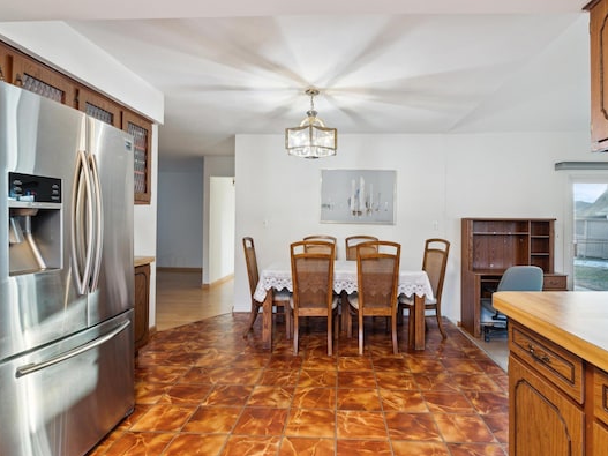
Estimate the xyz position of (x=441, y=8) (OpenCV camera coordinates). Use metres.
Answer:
(0.62, -0.99, 1.46)

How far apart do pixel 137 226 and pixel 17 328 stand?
6.83 feet

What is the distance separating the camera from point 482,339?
3.46 meters

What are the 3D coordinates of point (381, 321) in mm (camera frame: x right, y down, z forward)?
(960, 1147, 4066)

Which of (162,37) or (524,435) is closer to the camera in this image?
(524,435)

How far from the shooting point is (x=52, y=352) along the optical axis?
5.04ft

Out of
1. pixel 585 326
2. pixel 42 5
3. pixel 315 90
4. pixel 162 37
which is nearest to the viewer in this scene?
pixel 585 326

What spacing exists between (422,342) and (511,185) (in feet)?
8.00

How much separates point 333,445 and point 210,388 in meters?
1.08

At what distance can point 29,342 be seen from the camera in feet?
4.72

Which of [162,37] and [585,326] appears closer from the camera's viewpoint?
[585,326]

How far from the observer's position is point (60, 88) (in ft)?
7.55

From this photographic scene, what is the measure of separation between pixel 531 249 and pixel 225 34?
3953 mm

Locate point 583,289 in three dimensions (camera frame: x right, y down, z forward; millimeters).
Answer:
(3535, 772, 3997)

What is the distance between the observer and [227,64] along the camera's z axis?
2498mm

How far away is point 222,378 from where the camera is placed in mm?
2635

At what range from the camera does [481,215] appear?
4163mm

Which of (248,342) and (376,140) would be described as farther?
(376,140)

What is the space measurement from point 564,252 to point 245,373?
4.05 metres

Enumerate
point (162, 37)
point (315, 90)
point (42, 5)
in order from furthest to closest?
point (315, 90)
point (162, 37)
point (42, 5)

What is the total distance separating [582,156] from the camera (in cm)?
401

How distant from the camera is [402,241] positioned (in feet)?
14.2

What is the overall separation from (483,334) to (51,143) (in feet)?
13.0
